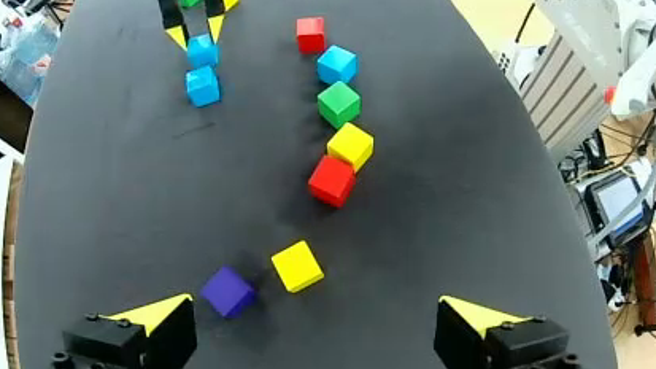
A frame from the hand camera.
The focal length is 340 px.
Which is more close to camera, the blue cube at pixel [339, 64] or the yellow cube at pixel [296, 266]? Should be the yellow cube.
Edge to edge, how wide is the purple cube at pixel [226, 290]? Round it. The purple cube at pixel [226, 290]: about 4 centimetres.
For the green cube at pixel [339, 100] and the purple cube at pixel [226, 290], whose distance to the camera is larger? The green cube is more distant.
